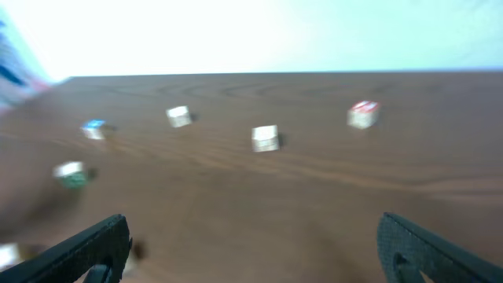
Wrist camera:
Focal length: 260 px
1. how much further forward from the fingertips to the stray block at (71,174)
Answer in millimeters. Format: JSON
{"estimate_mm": 275}
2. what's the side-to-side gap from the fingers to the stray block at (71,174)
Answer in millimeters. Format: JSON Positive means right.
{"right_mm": -290}
